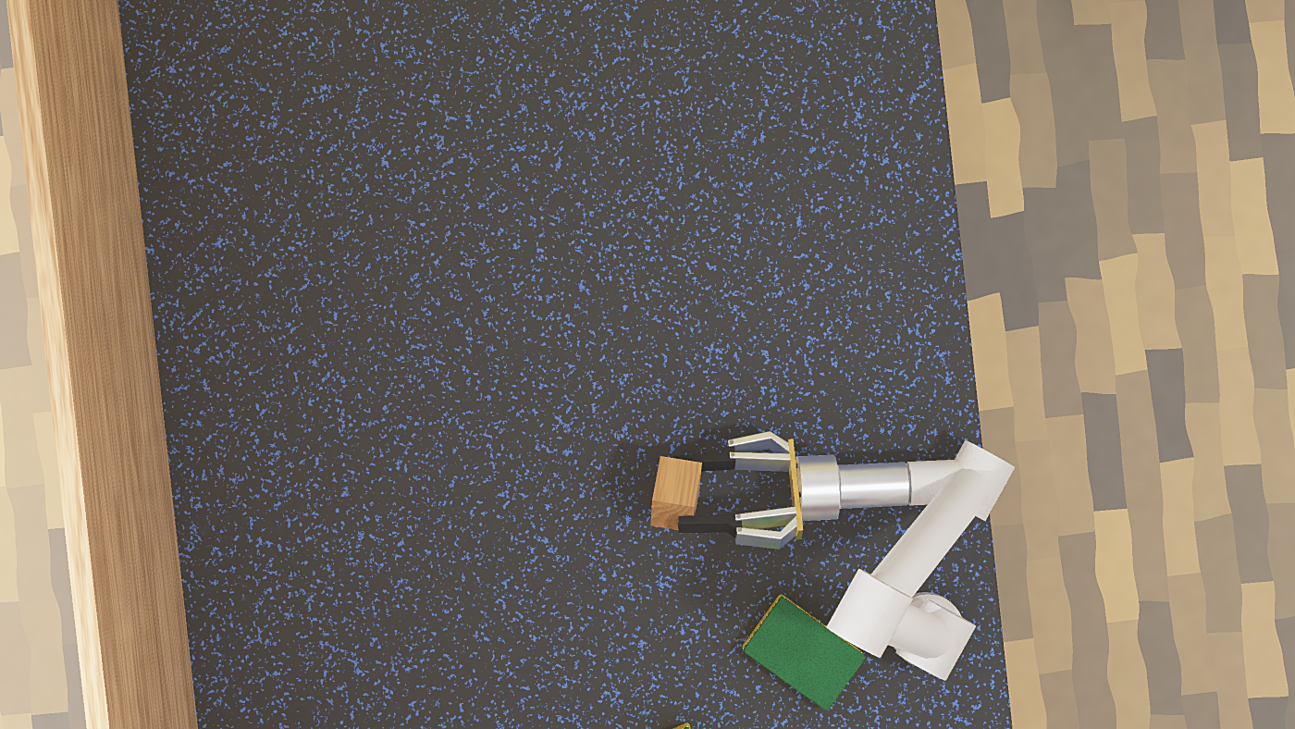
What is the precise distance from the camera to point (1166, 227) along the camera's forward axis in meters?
3.694

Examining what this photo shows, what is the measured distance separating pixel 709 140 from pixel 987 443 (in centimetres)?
79.8

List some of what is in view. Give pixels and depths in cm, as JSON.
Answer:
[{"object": "sponge", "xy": [803, 652], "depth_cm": 304.7}]

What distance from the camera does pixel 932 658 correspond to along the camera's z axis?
115.79 inches

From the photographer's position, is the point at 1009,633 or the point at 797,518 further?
the point at 1009,633

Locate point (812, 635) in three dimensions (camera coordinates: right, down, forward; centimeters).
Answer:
(17.3, 28.4, 304.7)

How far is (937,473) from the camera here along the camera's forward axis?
9.811 ft

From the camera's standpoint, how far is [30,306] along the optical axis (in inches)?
145.10

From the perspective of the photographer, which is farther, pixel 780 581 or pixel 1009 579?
pixel 1009 579

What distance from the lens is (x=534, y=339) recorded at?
307.5 centimetres

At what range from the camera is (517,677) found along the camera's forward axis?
3.079 m

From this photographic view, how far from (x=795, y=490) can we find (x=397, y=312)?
18.27 inches

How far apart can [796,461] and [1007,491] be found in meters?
0.766

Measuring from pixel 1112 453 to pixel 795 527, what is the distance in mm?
854

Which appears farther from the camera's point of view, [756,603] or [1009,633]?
[1009,633]

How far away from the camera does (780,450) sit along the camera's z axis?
3022mm

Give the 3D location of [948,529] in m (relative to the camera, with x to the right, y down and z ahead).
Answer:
(0.299, 0.164, 2.887)

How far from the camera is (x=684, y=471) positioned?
297.6cm
